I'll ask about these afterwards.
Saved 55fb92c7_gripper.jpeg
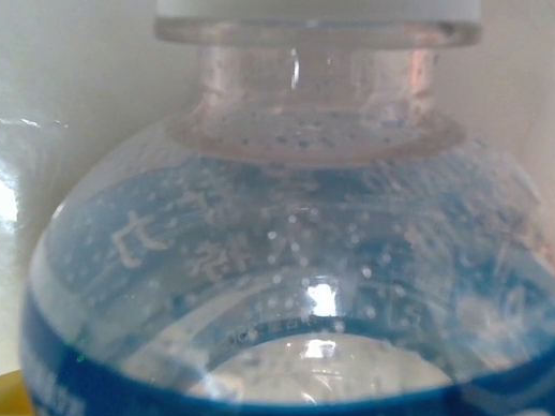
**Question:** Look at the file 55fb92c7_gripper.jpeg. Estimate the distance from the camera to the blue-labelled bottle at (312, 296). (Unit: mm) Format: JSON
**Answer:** {"answer_mm": 89}

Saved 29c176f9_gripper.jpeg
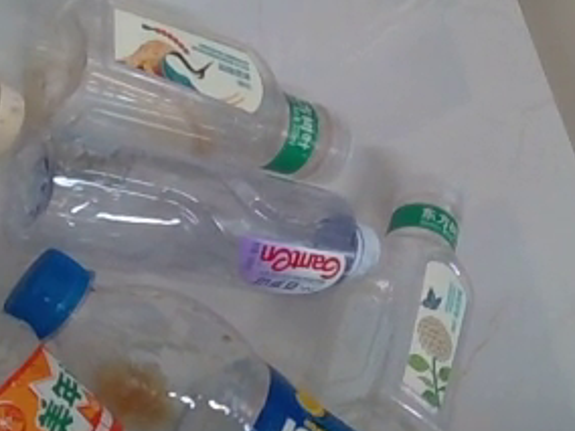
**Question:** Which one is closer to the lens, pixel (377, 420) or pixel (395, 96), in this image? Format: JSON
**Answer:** {"answer": "pixel (377, 420)"}

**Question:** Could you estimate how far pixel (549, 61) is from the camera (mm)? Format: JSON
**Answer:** {"answer_mm": 788}

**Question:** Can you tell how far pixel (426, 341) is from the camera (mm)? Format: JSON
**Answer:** {"answer_mm": 379}

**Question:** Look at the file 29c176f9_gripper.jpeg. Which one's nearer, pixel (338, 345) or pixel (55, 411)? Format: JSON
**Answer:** {"answer": "pixel (55, 411)"}

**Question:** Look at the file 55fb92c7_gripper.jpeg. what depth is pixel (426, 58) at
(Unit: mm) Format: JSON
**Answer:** {"answer_mm": 79}

